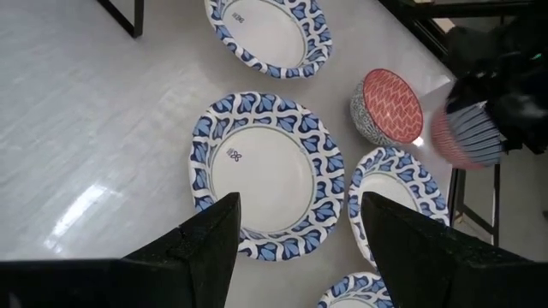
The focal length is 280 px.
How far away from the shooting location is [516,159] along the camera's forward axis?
2.412 m

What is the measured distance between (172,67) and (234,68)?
79 mm

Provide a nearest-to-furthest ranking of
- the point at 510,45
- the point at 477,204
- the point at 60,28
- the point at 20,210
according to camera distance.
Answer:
the point at 20,210
the point at 60,28
the point at 510,45
the point at 477,204

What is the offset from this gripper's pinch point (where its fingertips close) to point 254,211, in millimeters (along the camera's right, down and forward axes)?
(-35, 43, 207)

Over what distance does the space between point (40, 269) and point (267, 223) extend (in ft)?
0.951

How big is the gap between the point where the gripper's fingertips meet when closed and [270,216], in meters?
0.219

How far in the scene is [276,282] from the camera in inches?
12.00

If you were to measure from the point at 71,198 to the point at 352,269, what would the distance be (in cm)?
31.8

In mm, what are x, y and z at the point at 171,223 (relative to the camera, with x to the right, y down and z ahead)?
(-105, 66, 276)

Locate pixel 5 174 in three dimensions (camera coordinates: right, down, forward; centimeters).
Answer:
(-22.6, 1.4, 22.9)

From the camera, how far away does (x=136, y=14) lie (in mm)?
286

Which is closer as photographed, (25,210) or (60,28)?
(25,210)

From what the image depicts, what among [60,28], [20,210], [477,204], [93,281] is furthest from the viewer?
[477,204]

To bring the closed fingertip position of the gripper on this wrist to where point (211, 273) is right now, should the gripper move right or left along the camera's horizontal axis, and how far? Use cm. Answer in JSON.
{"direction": "left", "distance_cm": 2.7}

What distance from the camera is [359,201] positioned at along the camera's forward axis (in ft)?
1.168

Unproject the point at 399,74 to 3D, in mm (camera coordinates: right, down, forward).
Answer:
(243, -164, 545)

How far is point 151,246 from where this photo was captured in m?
0.064

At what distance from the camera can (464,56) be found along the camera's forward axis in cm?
38.7

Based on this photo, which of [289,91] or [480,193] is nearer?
[289,91]

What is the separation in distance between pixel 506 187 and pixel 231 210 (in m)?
2.757

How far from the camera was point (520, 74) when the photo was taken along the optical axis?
35.6 cm

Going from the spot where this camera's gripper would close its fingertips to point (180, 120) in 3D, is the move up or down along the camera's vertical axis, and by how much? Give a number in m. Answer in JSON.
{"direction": "up", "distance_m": 0.061}

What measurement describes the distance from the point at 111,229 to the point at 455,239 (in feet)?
0.891

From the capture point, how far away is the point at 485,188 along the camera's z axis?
2000 mm

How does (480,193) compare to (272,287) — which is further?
(480,193)

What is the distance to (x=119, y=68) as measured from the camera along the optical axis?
0.979 ft

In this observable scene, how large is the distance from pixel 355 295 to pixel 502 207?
91.49 inches
